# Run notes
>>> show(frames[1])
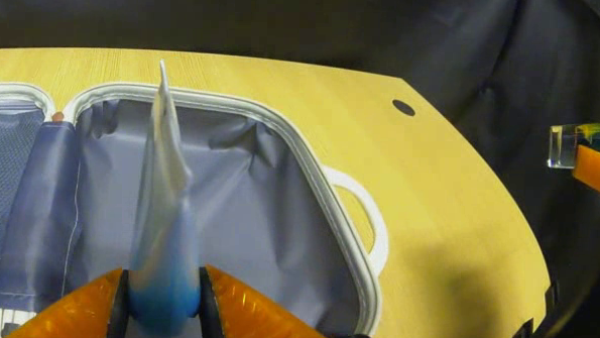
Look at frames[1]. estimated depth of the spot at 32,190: 142 mm.
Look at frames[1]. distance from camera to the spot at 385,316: 278 mm.
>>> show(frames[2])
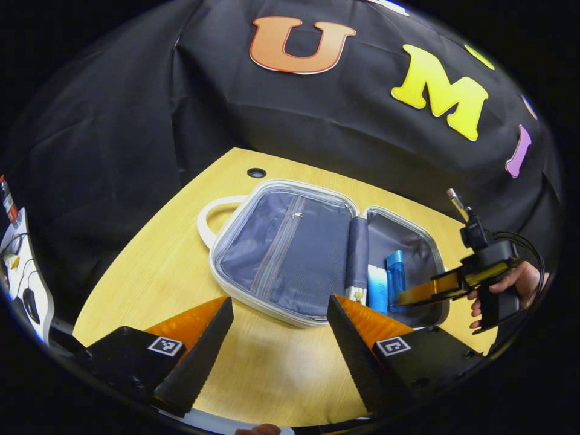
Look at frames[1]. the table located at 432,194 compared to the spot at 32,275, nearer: The spot at 32,275.
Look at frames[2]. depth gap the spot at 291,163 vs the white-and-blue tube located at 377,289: 310 mm.
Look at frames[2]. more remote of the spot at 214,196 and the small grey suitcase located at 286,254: The spot at 214,196.
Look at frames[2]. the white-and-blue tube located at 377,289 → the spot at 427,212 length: 490 mm.
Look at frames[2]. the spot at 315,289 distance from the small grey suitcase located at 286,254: 77 mm.
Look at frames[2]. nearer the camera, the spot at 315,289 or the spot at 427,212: The spot at 315,289.
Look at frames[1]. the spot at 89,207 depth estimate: 212 mm.
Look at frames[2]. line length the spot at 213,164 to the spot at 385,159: 532 mm.
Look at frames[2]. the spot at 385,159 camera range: 539 mm.
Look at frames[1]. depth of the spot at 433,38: 705 mm.
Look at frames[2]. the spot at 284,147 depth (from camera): 585 mm.
